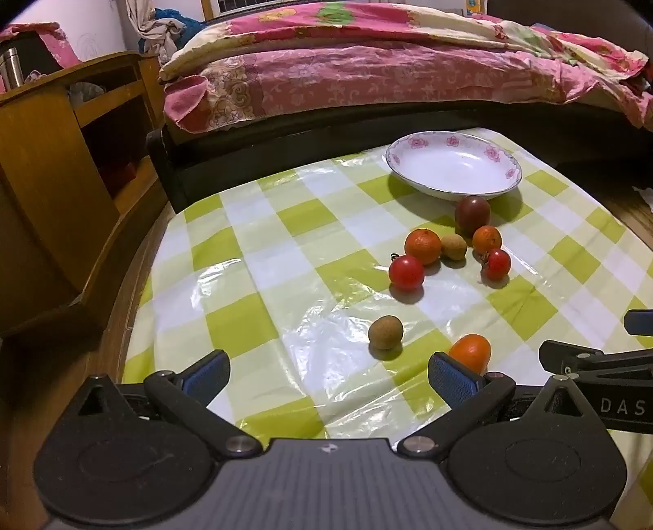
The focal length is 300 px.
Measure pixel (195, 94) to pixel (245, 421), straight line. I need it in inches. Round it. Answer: 16 in
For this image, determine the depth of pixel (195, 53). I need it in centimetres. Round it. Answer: 33 cm
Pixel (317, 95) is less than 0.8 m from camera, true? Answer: yep
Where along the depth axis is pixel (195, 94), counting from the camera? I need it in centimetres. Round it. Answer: 34 cm
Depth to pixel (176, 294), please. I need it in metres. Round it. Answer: 0.28 m
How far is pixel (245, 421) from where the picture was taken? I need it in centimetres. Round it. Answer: 18 cm
